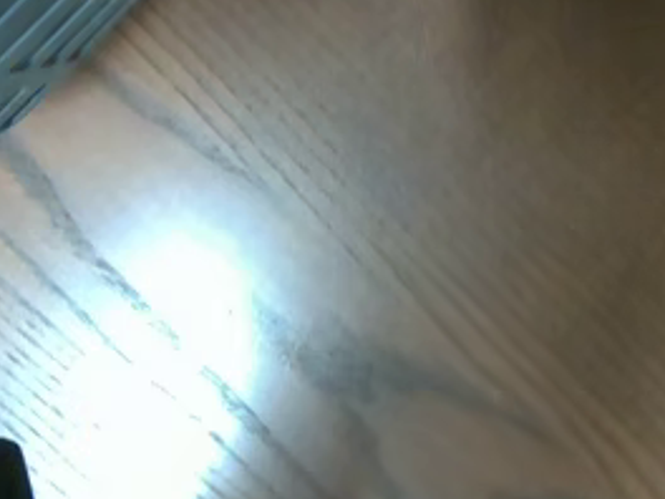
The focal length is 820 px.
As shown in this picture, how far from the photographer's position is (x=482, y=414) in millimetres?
325

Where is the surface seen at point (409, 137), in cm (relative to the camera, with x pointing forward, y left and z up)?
(30.4, -2.9, 4.2)

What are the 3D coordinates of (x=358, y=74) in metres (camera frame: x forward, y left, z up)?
(0.301, -0.010, 0.065)

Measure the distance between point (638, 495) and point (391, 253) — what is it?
0.467ft

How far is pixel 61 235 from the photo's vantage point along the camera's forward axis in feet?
1.05

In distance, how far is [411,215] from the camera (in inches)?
12.20

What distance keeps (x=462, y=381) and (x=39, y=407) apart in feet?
0.54

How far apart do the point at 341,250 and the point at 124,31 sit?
113mm

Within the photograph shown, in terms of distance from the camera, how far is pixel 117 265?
0.32m

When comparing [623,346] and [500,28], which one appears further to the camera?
[623,346]

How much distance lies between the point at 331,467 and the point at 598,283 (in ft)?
0.42

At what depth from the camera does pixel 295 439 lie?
0.33m

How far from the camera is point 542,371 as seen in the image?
0.32 meters

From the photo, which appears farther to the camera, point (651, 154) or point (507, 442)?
point (507, 442)

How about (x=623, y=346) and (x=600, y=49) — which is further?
(x=623, y=346)

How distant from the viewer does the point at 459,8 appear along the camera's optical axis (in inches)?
11.54

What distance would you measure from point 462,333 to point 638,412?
79mm

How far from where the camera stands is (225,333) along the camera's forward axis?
1.062ft

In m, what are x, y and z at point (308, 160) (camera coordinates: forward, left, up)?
(0.308, 0.008, 0.034)

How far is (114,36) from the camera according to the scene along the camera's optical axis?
0.30 m

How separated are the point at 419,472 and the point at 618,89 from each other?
0.555 ft
